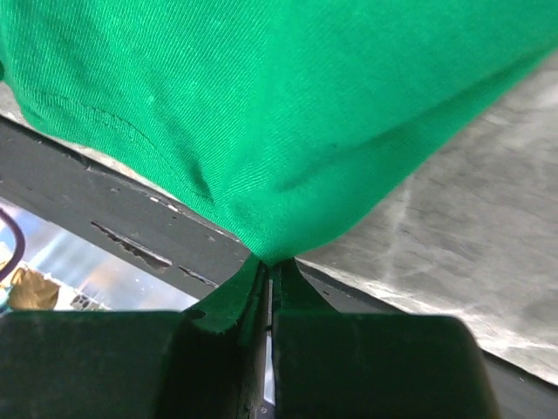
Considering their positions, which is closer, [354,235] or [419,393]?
[419,393]

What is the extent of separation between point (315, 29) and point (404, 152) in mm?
34

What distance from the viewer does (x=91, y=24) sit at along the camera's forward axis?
3.72 inches

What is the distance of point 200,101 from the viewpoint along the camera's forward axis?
98 millimetres

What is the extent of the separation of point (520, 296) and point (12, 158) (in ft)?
0.893

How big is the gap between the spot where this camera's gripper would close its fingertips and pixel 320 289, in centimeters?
3.2

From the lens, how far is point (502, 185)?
0.080m

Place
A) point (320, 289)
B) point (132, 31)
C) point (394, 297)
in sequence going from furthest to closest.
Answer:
1. point (320, 289)
2. point (394, 297)
3. point (132, 31)

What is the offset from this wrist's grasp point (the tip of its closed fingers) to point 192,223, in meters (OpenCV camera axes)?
(-0.041, -0.010, 0.021)

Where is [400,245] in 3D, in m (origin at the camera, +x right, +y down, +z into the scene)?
(0.038, 0.013, 0.113)

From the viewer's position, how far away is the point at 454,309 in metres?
0.128

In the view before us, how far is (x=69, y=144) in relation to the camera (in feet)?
0.554

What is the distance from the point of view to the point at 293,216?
0.101m

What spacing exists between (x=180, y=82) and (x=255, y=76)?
25 mm

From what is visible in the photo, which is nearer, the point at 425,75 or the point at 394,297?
the point at 425,75

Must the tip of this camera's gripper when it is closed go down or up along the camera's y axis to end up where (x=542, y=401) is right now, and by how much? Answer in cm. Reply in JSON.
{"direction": "down", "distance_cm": 6.6}

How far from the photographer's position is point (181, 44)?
8.5 cm

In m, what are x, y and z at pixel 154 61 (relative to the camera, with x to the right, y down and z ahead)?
(-0.036, -0.040, 0.093)

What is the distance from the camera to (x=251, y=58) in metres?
0.081

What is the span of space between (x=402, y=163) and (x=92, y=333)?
2.86 inches

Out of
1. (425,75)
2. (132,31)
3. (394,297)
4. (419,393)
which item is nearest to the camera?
(419,393)

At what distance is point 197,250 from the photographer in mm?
189

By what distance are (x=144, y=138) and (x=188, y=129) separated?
0.025 meters

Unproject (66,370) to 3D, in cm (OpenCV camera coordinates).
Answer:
(-2.0, 1.5, 3.0)

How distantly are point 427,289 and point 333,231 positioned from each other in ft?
0.155

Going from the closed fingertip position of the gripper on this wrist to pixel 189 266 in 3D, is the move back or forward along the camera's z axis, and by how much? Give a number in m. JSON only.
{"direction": "forward", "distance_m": 0.062}

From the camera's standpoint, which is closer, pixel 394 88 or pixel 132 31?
pixel 394 88
